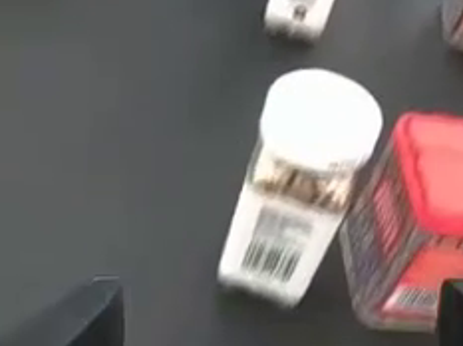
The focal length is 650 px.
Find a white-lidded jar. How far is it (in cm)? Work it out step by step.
Position in the image: (322, 116)
Opposite edges: (249, 169), (349, 202)
Size in pixels = √((349 - 249)² + (202 - 169)²) = 105 px
Real size ≈ 4.1 cm
Depth = focal length · real size / size in pixels = 650 · 4.1 / 105 = 25.4 cm
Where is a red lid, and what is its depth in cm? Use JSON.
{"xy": [456, 172], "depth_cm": 27.5}
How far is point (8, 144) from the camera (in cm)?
34.7
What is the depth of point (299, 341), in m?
0.302
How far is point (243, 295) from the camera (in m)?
0.313
